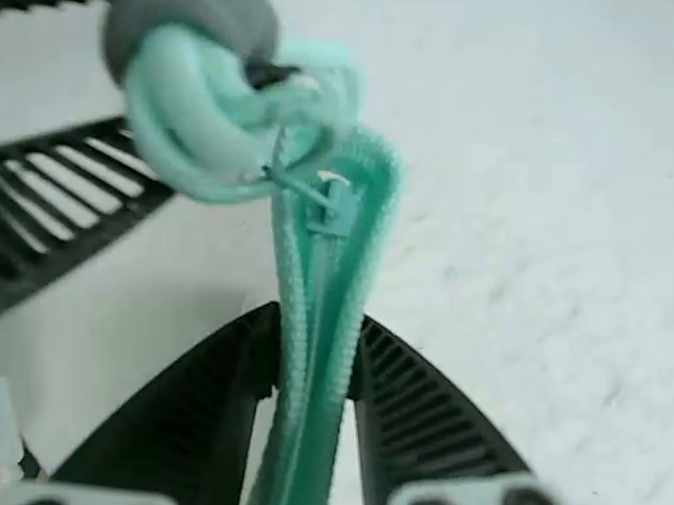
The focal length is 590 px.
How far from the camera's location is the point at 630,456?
311mm

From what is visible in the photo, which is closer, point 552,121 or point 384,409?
point 384,409

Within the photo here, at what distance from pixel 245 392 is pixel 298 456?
0.022 metres

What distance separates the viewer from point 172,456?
0.086m

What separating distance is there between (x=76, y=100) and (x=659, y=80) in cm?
32.6

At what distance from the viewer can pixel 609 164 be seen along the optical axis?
33.5 centimetres

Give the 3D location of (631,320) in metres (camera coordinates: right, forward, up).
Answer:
(0.155, 0.322, -0.036)

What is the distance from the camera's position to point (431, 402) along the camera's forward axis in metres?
0.102

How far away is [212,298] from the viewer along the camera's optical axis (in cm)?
29.6

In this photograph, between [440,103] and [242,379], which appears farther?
[440,103]

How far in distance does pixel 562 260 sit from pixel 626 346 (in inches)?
2.13

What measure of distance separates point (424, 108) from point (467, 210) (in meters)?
0.061

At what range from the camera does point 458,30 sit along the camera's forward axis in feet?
1.110

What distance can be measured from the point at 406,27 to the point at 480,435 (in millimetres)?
288

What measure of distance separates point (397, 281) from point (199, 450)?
0.226 metres

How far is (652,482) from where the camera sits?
1.017 feet

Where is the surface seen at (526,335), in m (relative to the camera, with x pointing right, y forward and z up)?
(0.097, 0.312, -0.042)

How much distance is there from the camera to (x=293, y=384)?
0.395 ft

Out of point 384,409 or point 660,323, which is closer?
point 384,409

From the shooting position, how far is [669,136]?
0.342 meters

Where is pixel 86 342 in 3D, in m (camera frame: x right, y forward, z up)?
(-0.121, 0.284, -0.044)
